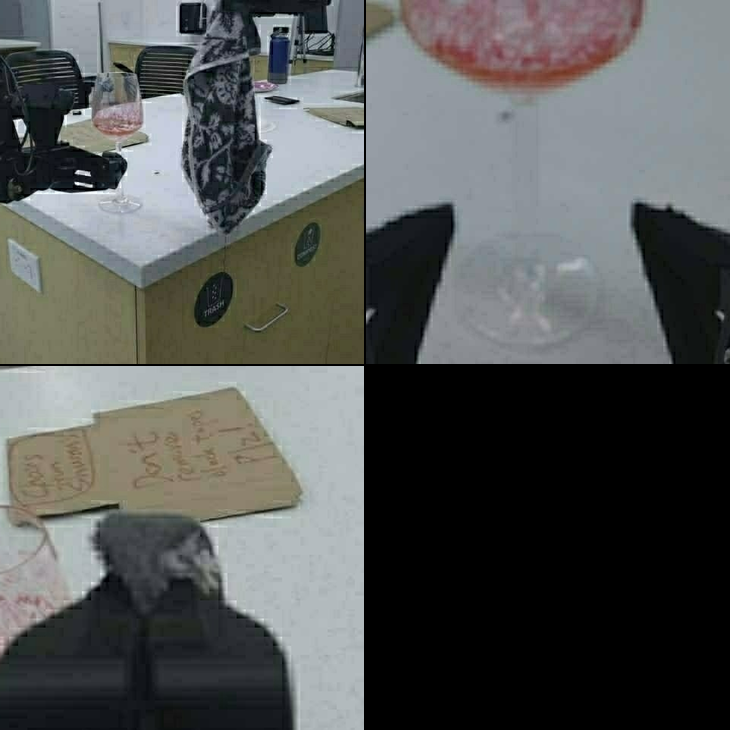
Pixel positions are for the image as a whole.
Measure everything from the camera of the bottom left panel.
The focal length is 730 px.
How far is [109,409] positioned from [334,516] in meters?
0.330

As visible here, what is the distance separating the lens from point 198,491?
725mm

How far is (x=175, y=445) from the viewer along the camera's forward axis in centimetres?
79.7

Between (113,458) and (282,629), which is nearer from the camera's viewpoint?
(282,629)

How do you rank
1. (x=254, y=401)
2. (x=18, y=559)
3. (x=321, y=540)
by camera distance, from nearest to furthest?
1. (x=18, y=559)
2. (x=321, y=540)
3. (x=254, y=401)

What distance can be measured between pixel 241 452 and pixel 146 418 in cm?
13.6

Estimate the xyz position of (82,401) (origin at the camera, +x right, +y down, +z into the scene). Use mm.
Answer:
(-124, -182, 906)

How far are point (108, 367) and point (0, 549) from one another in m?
0.658

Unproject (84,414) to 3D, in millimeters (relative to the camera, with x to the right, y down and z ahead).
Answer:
(-117, -161, 878)

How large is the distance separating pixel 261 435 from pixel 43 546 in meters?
0.495

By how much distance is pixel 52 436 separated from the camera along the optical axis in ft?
2.710

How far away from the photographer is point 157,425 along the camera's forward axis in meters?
0.833

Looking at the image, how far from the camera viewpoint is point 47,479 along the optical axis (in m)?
0.755

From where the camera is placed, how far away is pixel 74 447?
80.5cm

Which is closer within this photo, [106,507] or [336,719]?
[336,719]

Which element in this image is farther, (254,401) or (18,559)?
(254,401)

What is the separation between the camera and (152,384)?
36.81 inches

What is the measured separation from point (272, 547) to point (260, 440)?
0.177 m

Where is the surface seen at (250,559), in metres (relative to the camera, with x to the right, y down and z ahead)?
(0.061, 0.011, 0.651)

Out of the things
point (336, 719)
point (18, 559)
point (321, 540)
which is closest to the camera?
point (18, 559)

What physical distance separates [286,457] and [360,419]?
12.5 centimetres

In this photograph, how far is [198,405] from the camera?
0.869 metres

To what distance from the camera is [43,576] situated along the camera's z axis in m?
0.348
